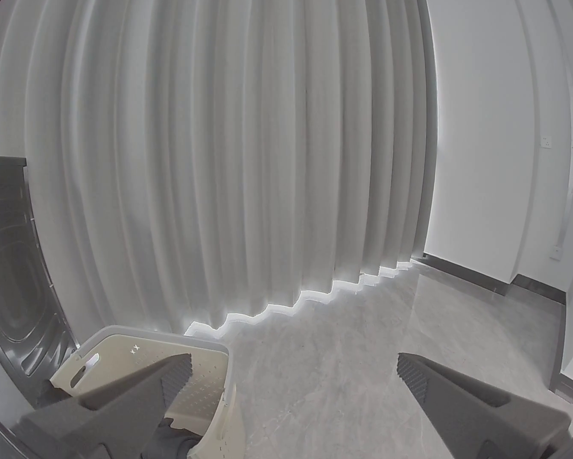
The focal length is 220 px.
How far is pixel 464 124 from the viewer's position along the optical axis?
1200mm

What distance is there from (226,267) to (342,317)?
618 mm

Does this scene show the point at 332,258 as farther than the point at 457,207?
No

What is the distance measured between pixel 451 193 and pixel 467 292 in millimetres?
715

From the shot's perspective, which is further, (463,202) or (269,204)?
(463,202)

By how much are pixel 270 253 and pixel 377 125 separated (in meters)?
0.911

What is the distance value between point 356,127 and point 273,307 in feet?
3.412

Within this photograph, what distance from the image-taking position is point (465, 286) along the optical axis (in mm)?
1228

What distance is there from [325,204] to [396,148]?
61.9 cm

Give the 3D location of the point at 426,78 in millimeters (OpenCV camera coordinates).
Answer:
(1004, -1118, 1273)

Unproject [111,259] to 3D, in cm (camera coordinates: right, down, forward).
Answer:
(-66.7, 10.3, 71.1)

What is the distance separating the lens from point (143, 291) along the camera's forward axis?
0.837 metres

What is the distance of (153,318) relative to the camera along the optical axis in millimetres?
874

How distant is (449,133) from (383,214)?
853 millimetres

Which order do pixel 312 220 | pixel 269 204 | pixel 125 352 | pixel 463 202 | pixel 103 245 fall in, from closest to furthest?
pixel 125 352, pixel 103 245, pixel 269 204, pixel 312 220, pixel 463 202

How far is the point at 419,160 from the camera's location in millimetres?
1383

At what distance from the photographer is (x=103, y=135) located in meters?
0.632

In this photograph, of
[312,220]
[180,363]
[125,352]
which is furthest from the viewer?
[312,220]

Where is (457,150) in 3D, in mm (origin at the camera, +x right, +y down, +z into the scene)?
(1205, -583, 1285)

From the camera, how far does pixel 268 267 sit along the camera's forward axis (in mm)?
1058

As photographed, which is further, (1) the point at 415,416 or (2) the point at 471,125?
(2) the point at 471,125

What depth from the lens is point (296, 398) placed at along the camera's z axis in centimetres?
61.1

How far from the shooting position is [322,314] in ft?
3.530
